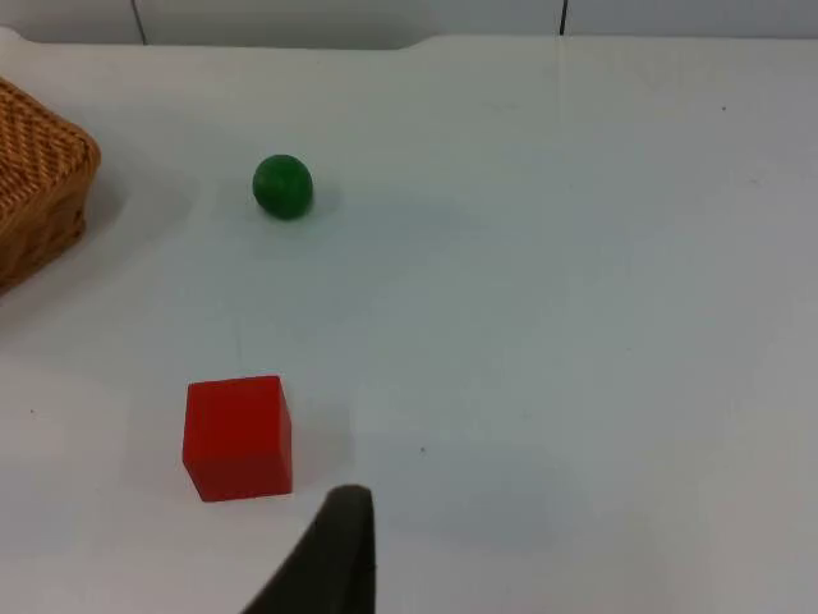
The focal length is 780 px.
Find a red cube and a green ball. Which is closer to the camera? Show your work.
Red cube: at (237, 448), depth ≈ 39.4 cm
Green ball: at (283, 182), depth ≈ 55.3 cm
Comparison: 39.4 < 55.3
Closer to the camera: red cube
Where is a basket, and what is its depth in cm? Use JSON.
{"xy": [49, 159], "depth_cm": 55.3}
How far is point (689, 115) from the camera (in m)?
0.649
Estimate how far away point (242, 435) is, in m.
0.399
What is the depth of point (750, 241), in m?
0.554
